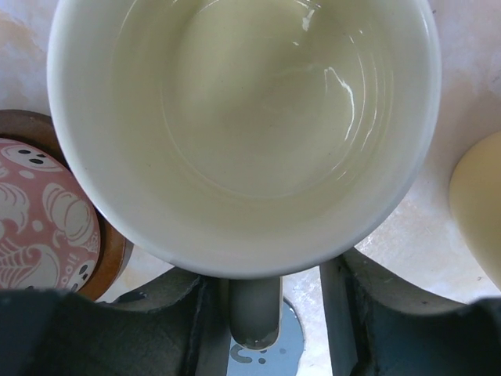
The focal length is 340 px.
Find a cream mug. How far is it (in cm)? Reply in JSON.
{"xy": [235, 233], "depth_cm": 9.5}
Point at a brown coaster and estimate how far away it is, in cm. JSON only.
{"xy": [16, 124], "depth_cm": 15.3}
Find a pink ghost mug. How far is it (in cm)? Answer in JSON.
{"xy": [20, 231], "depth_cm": 11.5}
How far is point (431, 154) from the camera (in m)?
0.164
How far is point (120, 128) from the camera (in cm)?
9.6
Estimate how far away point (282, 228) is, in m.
0.096
